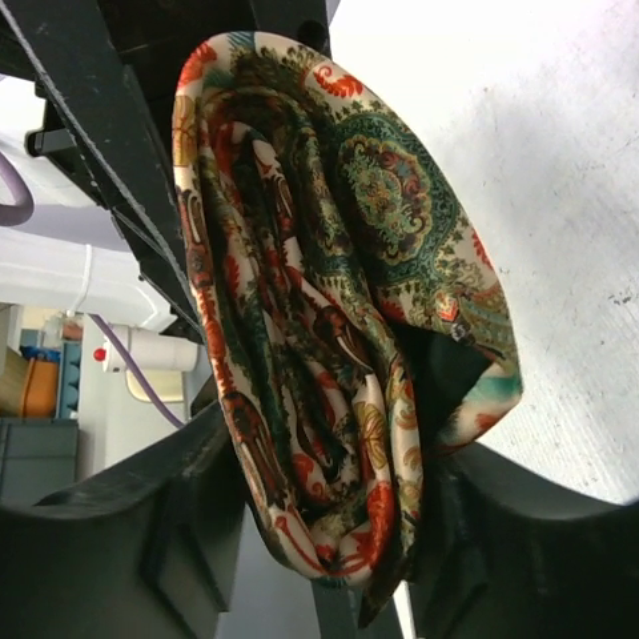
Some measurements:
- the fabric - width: 51 millimetres
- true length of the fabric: 95 millimetres
